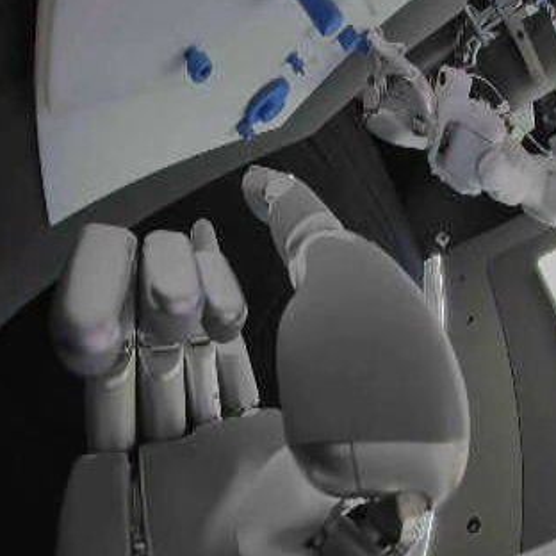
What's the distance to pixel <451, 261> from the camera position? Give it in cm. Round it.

About 230 cm.

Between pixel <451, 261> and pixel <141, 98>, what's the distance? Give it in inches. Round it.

About 117 in, straight-line.

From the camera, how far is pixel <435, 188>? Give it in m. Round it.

It's about 2.31 m away.

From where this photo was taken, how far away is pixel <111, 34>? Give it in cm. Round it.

Depth: 6 cm.

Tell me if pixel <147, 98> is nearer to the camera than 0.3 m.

yes

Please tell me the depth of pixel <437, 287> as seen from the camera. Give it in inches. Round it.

The depth is 88 in.

